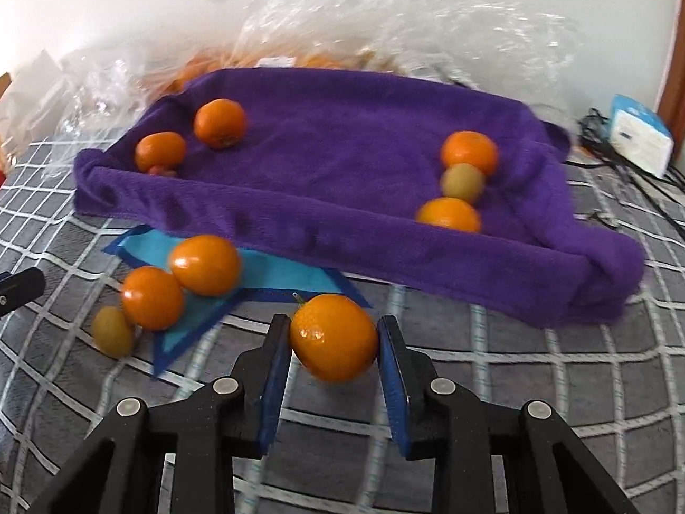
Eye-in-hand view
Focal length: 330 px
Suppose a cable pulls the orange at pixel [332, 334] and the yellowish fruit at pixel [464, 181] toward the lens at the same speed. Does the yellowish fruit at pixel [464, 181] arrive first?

no

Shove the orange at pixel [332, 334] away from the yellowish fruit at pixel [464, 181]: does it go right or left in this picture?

left

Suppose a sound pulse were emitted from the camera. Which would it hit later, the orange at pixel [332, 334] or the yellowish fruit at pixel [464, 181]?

the yellowish fruit

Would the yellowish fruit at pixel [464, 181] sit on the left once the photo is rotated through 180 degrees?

yes

